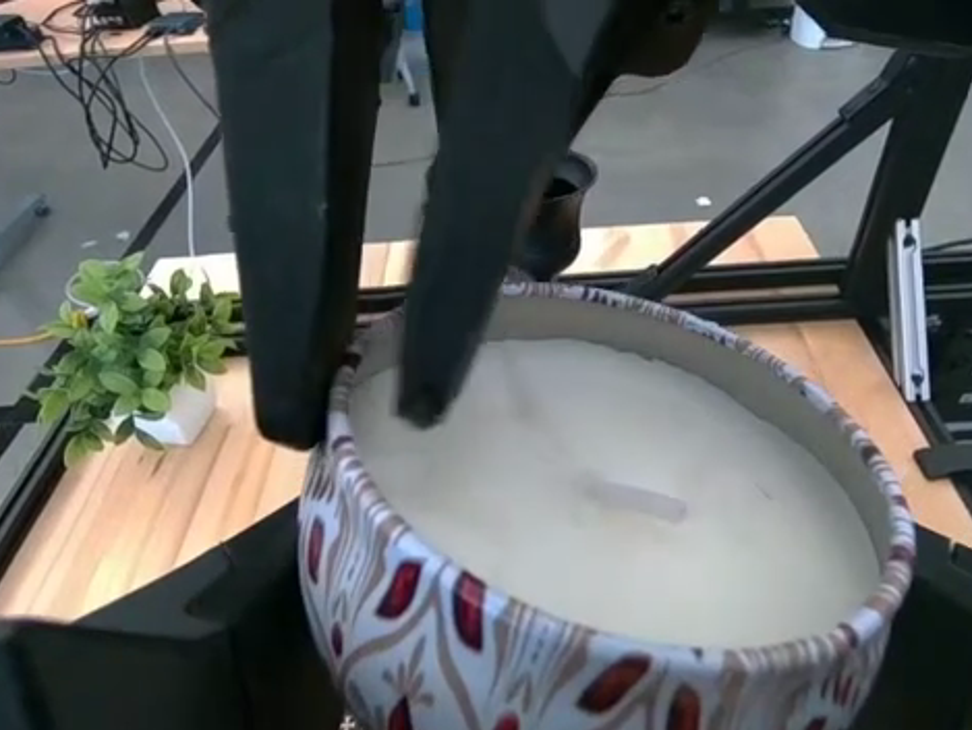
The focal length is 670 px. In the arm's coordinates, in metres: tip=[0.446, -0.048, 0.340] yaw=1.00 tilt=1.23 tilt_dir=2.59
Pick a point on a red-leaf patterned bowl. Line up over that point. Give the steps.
Red-leaf patterned bowl: pixel (608, 498)
Going straight down, the gripper lands at: (571, 496)
Gap right in the picture ≈ 0.003 m
Gap up in the picture ≈ -0.014 m
Picture right, in the arm's axes = (cos(yaw), sin(yaw)) = (cos(1.00), sin(1.00)) = (0.540, 0.841)
Picture up, in the arm's axes = (-sin(yaw), cos(yaw)) = (-0.841, 0.540)
Move = gap right × picture right + gap up × picture up = 0.003 × (0.540, 0.841) + (-0.014) × (-0.841, 0.540) = (0.013, -0.005) m
New position = tip + move = (0.446, -0.048) + (0.013, -0.005) = (0.459, -0.053) m
Length of the move = √(0.013² + (-0.005)²) = 0.014 m
Already lined up (within 0.02 m)? 0.014 < 0.02, so yes
